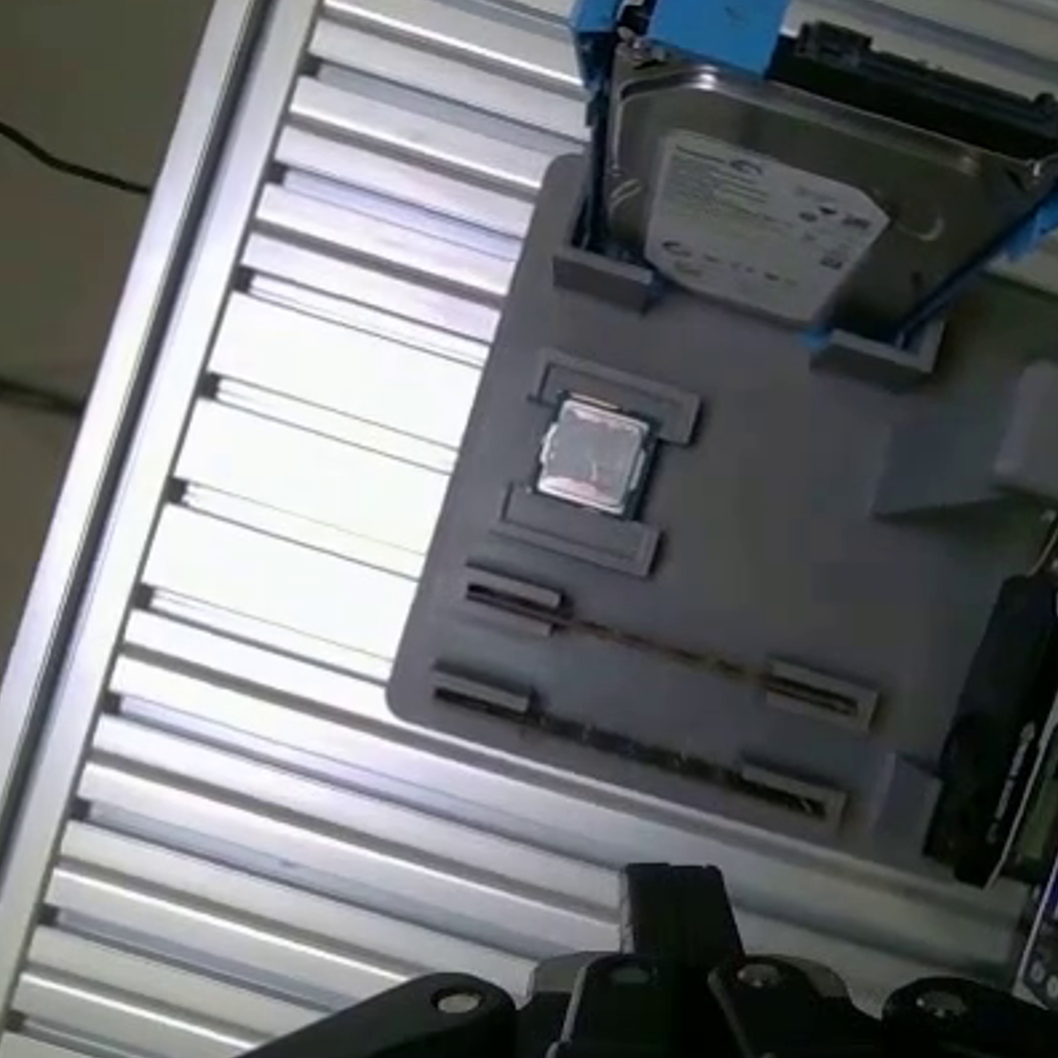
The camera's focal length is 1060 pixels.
the processor chip at (591,460) width (real)	36 millimetres
the processor chip at (591,460) distance from viewpoint	356 millimetres
